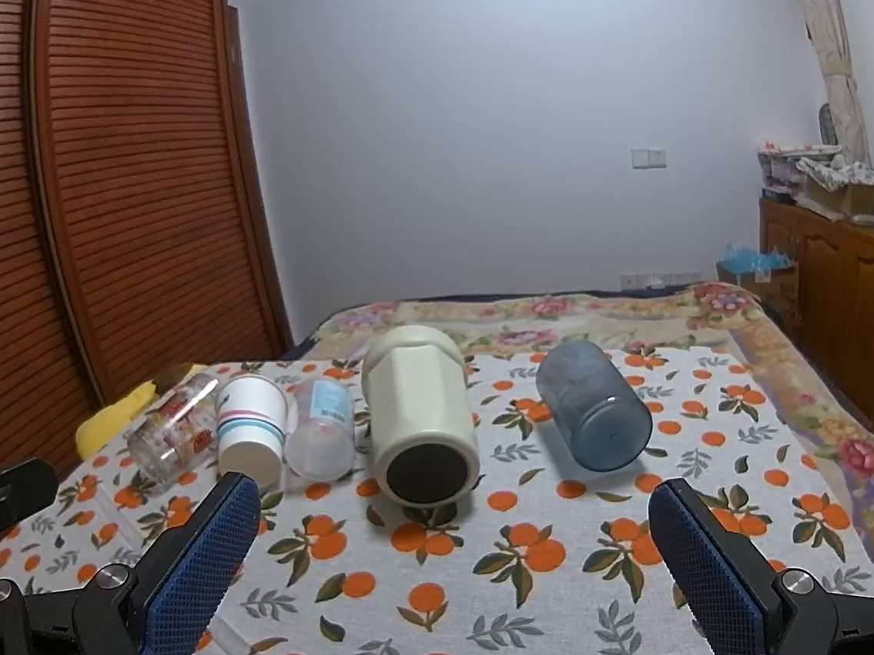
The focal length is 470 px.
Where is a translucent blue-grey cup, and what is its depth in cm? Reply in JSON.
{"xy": [601, 420], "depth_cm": 30.5}
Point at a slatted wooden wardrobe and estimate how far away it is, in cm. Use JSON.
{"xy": [60, 229], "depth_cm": 67.3}
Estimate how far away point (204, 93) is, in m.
1.103
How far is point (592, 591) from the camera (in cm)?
23.0
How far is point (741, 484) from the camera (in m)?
0.282
